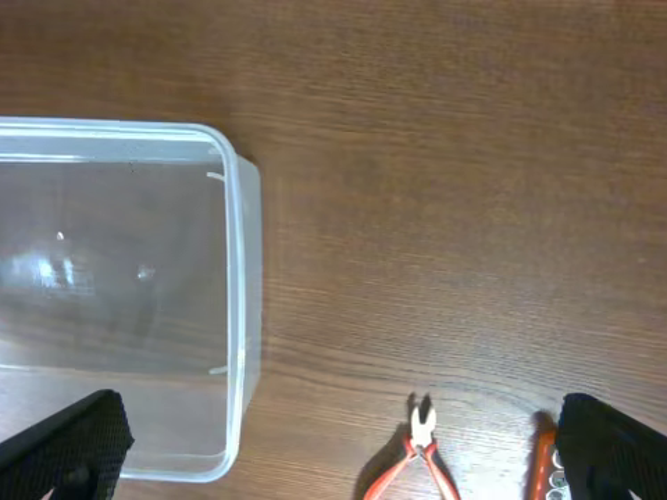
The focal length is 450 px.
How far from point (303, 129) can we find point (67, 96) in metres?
0.170

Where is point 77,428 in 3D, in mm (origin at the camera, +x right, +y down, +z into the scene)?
(-45, 31, 78)

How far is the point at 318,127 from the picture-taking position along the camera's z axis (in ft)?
1.007

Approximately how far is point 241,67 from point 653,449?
0.306 m

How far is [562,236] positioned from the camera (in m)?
0.303

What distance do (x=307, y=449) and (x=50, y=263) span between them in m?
0.236

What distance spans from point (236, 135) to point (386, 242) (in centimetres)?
12.7

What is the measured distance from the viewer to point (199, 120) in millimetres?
313

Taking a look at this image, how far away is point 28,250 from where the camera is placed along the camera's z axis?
0.335 meters

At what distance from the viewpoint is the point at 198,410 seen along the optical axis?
1.117 feet

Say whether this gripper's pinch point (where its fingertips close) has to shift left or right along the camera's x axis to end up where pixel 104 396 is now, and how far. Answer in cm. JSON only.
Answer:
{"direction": "left", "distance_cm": 4.6}

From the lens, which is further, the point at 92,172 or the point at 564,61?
the point at 92,172

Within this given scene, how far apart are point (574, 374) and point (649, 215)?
11.9cm

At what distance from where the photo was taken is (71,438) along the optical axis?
3.03 inches

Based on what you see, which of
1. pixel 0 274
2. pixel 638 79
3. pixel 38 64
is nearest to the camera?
pixel 638 79

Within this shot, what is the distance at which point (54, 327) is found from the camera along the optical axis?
0.341 metres

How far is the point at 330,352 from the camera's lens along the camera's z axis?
1.071 feet

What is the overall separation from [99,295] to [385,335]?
213 millimetres

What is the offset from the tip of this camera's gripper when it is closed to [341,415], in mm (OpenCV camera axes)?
(5, 88, 237)

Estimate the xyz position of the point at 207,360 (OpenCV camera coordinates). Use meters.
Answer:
(-0.093, 0.082, 0.335)

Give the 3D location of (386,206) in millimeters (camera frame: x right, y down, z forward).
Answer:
(37, -30, 310)

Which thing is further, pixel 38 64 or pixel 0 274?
pixel 0 274

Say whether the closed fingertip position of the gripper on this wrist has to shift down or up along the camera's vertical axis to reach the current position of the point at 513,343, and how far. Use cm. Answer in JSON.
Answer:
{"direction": "down", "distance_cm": 3.1}

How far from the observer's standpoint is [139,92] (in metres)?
0.314

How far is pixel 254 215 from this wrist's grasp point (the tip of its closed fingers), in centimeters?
22.2

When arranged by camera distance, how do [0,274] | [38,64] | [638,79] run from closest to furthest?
[638,79] < [38,64] < [0,274]

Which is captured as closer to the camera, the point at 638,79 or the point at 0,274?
the point at 638,79
